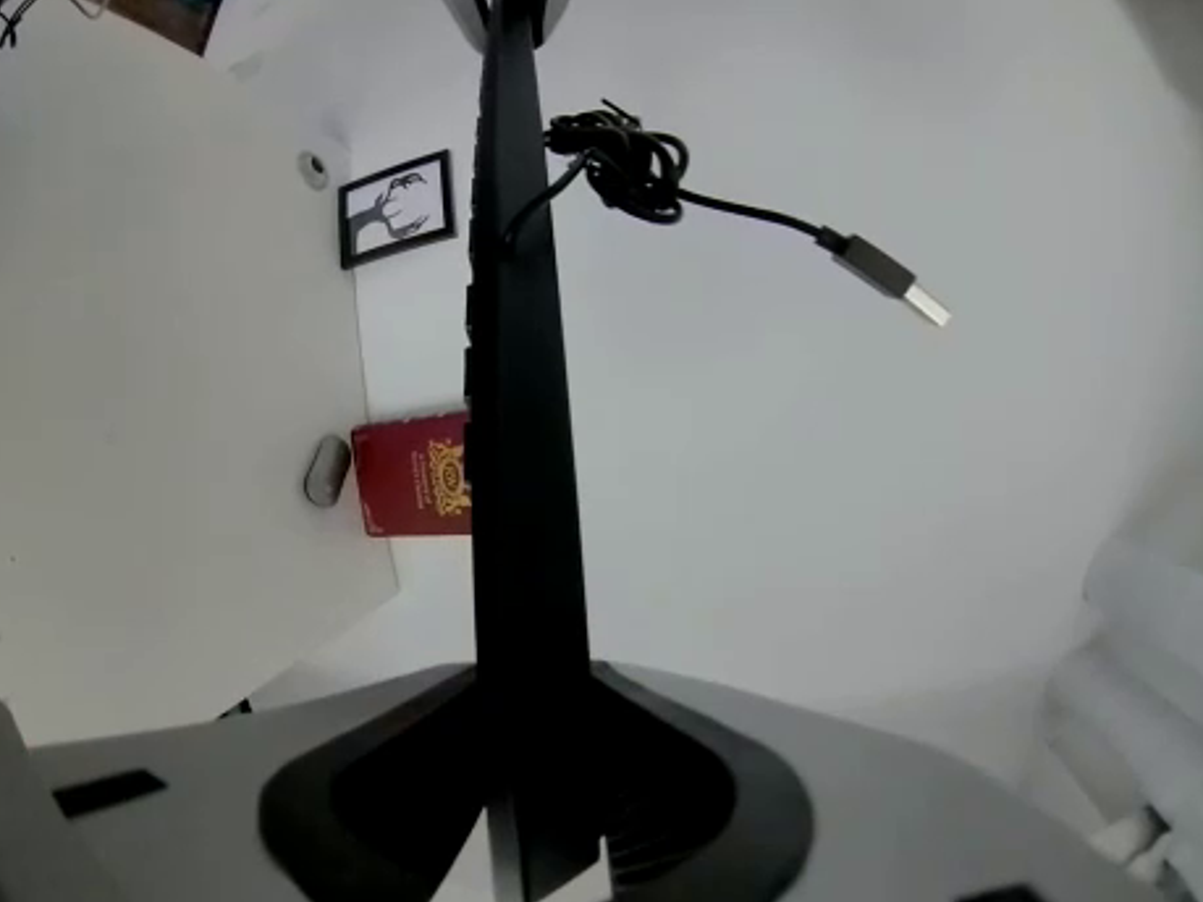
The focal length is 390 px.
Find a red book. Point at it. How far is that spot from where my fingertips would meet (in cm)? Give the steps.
Where the fingertips would meet: pixel (522, 661), depth ≈ 10.7 cm
Red book: pixel (407, 465), depth ≈ 55.4 cm
Ahead = object depth - fingertip depth = 55.4 - 10.7 = 44.7 cm
Right of the fingertips ≈ -19.5 cm
Down from the fingertips ≈ -6.6 cm
Distance = √(ahead² + right² + down²) = √(44.7² + (-19.5)² + (-6.6)²) = 49.2 cm
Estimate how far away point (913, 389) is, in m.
0.396
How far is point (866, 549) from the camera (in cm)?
44.6
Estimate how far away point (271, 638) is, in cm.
40.4
